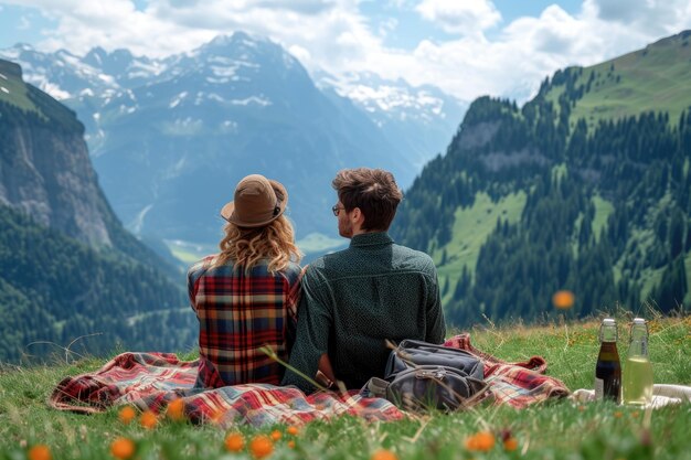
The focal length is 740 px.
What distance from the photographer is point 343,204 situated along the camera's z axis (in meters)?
7.43

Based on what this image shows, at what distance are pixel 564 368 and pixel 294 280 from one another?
382cm

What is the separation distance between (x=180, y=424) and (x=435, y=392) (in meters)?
2.18

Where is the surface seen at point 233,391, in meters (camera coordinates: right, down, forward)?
(-1.08, 1.55, 7.12)

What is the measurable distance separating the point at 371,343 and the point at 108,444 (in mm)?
3743

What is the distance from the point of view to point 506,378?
309 inches

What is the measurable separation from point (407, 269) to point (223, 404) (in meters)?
2.24

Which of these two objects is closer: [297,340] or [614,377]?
[614,377]

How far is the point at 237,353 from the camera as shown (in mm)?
7863

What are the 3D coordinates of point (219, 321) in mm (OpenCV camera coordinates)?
(-1335, 967, 7836)

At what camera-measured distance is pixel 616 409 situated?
4.55 m

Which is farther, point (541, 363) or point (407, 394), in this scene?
point (541, 363)

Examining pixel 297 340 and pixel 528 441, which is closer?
pixel 528 441

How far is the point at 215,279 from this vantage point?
7.75m

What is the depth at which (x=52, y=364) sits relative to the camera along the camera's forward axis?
1308 centimetres

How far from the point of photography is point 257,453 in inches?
114

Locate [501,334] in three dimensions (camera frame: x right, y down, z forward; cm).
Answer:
(280, 188, 1329)

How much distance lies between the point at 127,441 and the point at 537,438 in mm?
1921

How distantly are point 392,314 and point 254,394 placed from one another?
1625mm

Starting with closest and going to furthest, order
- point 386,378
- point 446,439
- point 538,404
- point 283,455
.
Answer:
1. point 283,455
2. point 446,439
3. point 538,404
4. point 386,378

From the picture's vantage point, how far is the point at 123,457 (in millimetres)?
2594

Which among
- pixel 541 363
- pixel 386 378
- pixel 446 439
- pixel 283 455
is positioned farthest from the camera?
pixel 541 363

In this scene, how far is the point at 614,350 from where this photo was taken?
634cm
